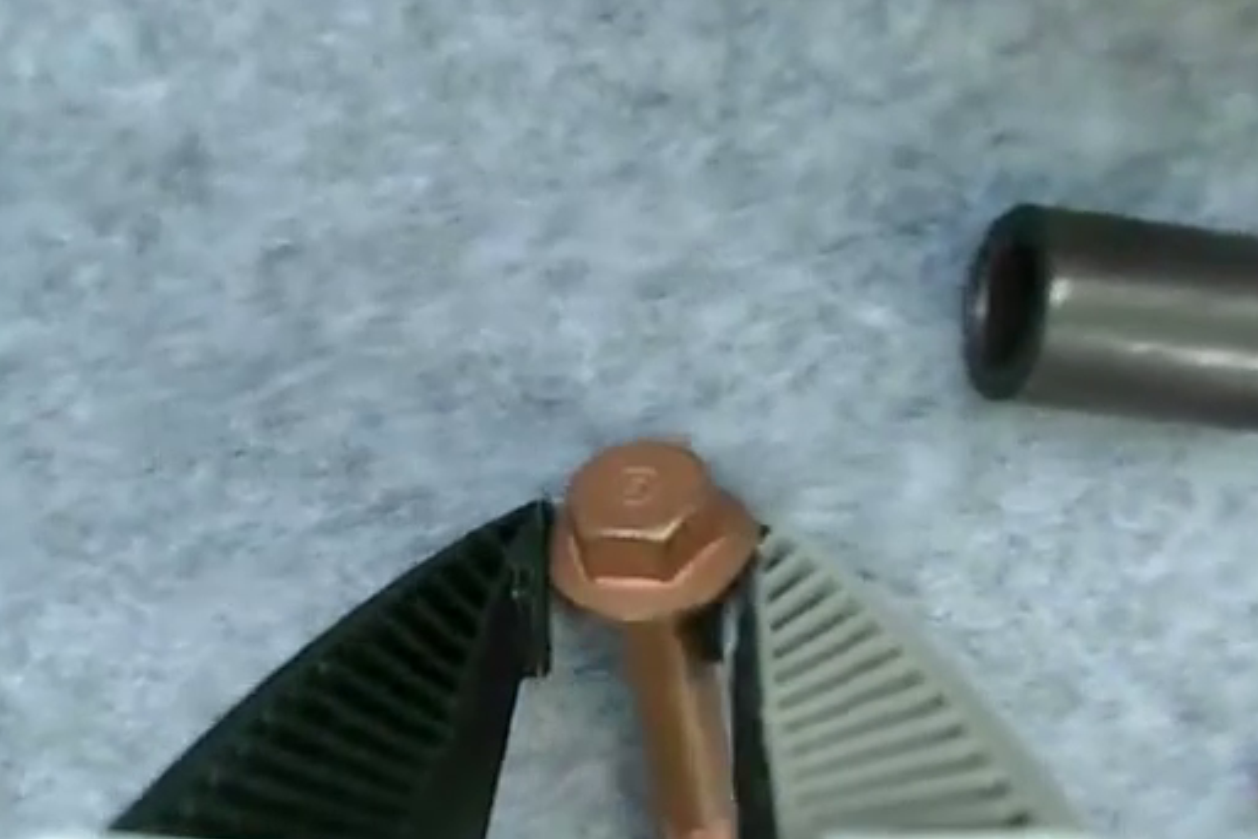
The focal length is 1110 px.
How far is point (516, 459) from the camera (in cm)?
13.3
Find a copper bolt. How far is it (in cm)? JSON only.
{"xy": [660, 643], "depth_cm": 11.8}
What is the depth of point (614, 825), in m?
0.155
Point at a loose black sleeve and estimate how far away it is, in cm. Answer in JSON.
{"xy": [1178, 327], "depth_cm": 10.9}
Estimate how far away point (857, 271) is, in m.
0.124
